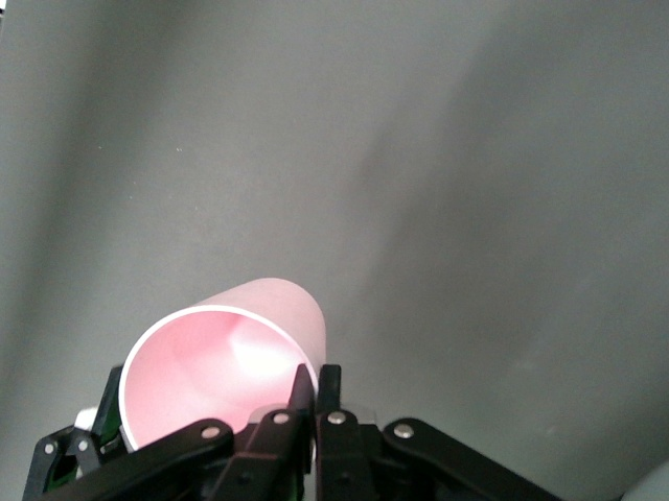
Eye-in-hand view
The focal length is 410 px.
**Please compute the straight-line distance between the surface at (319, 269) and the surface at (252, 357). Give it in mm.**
375 mm

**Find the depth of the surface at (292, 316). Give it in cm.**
15.5 cm

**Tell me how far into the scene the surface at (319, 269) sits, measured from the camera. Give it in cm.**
58.7 cm

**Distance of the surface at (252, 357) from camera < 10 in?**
yes

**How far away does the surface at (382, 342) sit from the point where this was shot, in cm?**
62.7 cm

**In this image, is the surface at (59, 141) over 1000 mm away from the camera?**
no

